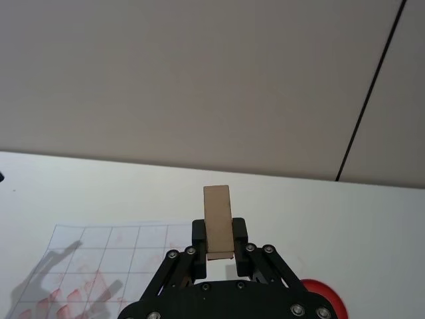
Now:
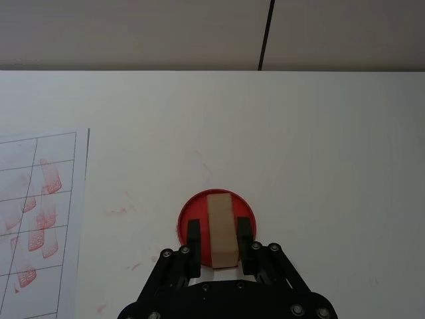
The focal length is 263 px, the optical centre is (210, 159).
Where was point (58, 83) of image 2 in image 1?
[177, 183]
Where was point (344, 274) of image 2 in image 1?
out of view
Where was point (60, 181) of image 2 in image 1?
hidden
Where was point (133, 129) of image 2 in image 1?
hidden
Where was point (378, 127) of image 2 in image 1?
out of view
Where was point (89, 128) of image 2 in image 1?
hidden
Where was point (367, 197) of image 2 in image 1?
out of view
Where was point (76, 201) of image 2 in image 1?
hidden
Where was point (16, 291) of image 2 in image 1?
out of view
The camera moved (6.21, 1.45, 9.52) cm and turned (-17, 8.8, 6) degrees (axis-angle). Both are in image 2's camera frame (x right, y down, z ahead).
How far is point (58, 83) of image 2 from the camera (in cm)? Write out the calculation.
In image 1: (177, 183)
Lens distortion: small
Corrected for the turn = (177, 183) rotated by (17, -8.8, -6) degrees = (132, 109)
Parallax in x = 132 - 58 = 74 px
Pixels from centre = 132 - 210 = -78 px
Depth = (focal length · move right - pixels from centre · move ahead) / parallax = (263 · 6.21 - (-78) · 9.52) / 74 = (1633.23 - (-742.56)) / 74 = 2375.79 / 74 = 32.1 cm
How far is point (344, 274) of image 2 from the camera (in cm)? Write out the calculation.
In image 1: out of view, so can't triangulate
Estimated depth ≈ 21.6 cm
